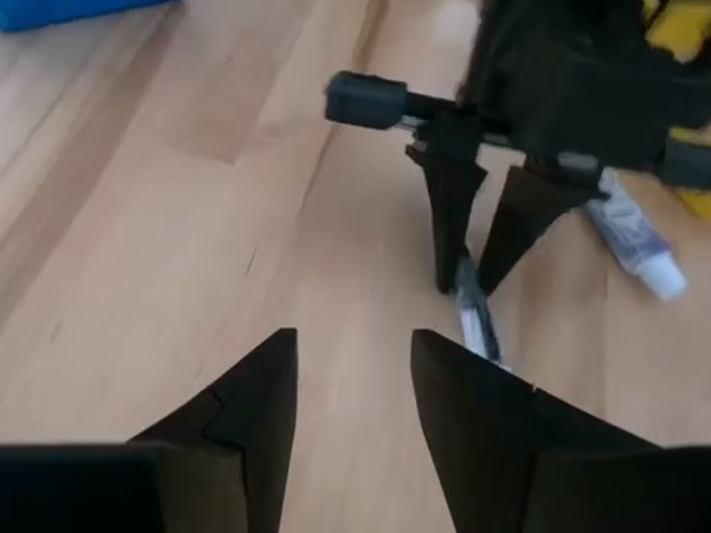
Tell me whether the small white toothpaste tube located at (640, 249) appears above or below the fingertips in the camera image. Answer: above
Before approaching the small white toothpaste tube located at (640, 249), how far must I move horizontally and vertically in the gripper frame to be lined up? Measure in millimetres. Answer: 178mm to the right / 27mm down
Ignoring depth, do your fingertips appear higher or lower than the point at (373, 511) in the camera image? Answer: higher
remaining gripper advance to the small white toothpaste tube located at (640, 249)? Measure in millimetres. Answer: 166mm
